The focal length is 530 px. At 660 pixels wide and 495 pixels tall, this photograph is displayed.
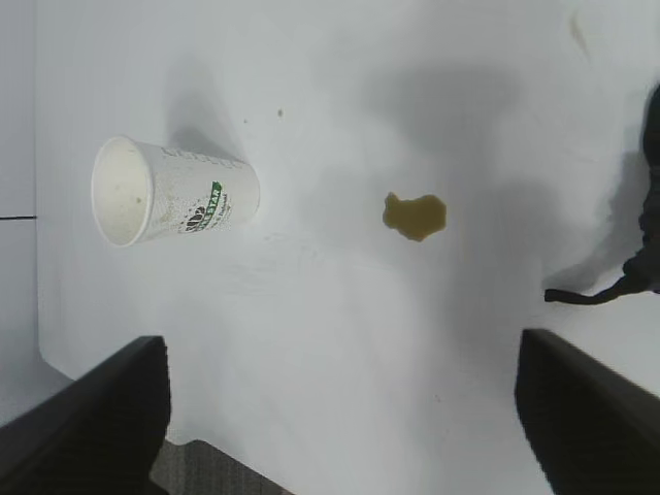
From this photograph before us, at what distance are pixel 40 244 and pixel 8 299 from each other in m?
0.098

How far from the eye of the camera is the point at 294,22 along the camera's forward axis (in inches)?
17.01

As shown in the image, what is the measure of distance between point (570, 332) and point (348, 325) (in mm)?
159

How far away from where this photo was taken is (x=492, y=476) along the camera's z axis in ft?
1.082

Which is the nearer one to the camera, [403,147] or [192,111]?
[403,147]

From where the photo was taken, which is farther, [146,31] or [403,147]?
[146,31]

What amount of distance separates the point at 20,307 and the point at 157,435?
0.797 m

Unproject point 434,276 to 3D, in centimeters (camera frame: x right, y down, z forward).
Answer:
(6.7, 2.8, 35.2)

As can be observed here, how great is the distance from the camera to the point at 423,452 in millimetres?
360

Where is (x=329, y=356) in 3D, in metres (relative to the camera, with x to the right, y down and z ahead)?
(-0.003, 0.094, 0.412)

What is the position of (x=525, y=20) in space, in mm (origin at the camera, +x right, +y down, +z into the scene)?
(113, -127, 313)

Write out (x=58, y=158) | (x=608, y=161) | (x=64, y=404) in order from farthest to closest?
(x=58, y=158), (x=608, y=161), (x=64, y=404)

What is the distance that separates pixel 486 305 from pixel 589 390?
24.5cm

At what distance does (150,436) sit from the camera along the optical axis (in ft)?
0.360

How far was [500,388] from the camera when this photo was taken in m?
0.325

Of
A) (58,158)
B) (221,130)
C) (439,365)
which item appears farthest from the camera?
(58,158)

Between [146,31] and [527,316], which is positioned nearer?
[527,316]

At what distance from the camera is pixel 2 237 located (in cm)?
76.5

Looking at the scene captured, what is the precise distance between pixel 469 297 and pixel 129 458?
267mm

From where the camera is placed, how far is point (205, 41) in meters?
0.505

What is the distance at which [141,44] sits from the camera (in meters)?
0.575

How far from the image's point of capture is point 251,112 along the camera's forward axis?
46.6 cm

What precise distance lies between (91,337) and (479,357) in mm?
508
